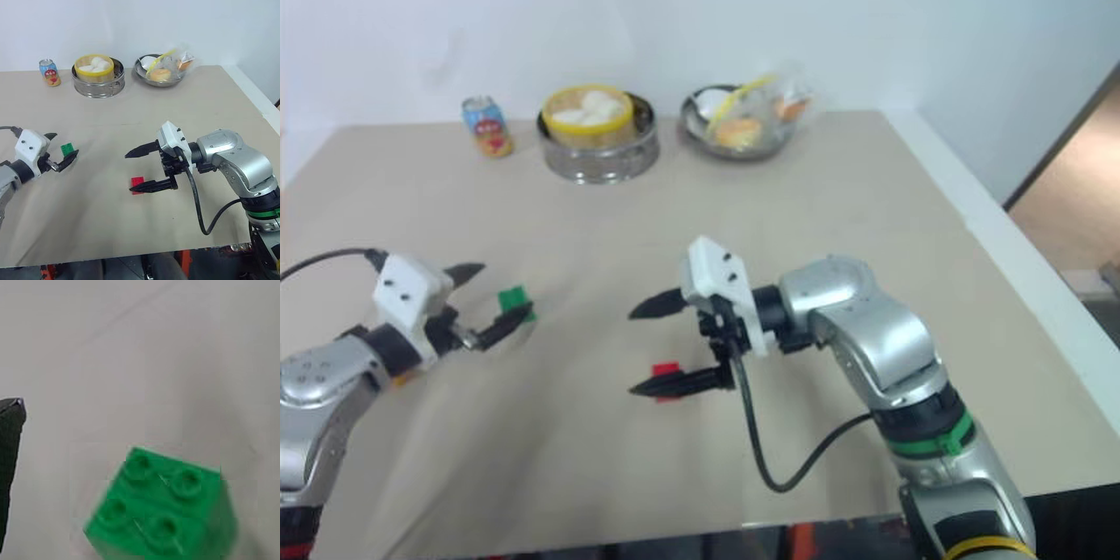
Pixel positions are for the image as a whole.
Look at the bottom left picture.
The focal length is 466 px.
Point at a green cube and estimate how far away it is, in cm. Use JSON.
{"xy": [159, 522], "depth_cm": 12.4}
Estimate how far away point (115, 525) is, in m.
0.127
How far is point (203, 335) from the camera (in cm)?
22.5
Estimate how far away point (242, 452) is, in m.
0.171
